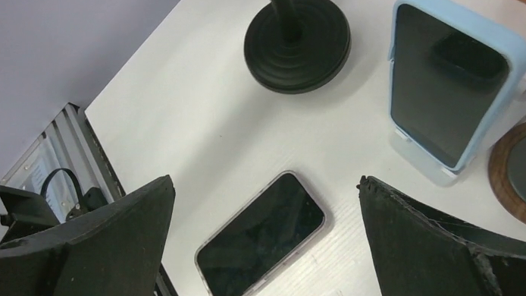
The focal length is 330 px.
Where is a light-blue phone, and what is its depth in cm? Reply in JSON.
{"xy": [449, 77], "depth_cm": 18.9}
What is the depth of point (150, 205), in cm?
11.9
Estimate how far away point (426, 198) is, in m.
0.288
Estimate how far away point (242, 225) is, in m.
0.350
